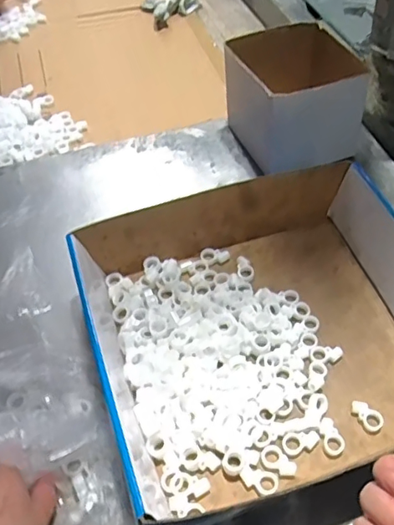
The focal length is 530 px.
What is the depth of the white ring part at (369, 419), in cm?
45.0
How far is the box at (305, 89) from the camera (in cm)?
65.0
